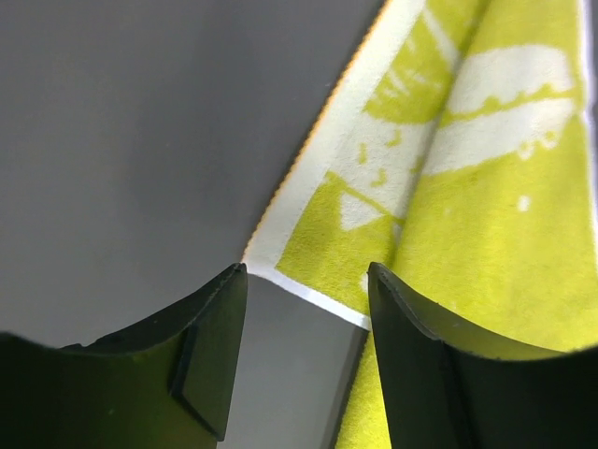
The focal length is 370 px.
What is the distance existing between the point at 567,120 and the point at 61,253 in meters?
0.254

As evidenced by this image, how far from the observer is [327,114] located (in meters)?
0.164

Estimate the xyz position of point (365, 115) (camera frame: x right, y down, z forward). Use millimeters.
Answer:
(28, -50, 167)

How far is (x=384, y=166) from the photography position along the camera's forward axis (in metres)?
0.176

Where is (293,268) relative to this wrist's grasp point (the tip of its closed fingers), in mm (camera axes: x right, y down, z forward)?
(-6, 2, 27)

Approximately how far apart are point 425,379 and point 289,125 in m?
0.119

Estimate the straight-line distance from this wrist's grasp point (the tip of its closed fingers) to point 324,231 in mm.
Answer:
32

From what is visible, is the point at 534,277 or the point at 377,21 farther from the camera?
the point at 534,277

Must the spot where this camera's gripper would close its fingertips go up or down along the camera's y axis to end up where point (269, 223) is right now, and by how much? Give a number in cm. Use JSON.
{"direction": "up", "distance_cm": 2.0}

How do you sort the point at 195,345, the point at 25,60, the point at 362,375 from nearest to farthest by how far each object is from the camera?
the point at 195,345 < the point at 25,60 < the point at 362,375

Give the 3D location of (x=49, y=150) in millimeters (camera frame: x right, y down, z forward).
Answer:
(-100, -29, 142)

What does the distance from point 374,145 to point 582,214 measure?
0.449 ft

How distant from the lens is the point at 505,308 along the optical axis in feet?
0.645

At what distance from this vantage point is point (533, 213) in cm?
19.5

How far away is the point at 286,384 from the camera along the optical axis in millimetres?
192

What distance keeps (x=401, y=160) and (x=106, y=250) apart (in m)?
0.140

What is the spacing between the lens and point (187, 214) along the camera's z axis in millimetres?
160

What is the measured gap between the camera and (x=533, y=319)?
0.690 ft

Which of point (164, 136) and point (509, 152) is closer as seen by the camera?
point (164, 136)

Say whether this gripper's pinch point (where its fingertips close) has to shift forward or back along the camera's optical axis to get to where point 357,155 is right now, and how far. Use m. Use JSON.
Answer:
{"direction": "forward", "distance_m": 0.022}

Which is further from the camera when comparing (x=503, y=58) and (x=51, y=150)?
(x=503, y=58)

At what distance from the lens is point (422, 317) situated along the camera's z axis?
91mm

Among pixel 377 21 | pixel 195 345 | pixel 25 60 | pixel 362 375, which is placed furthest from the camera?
pixel 362 375

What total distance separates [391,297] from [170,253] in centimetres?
10.1

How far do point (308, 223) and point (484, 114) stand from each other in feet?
0.313

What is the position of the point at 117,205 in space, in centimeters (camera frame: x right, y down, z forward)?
(-7.8, -0.8, 15.2)

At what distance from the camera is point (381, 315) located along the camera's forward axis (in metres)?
0.122
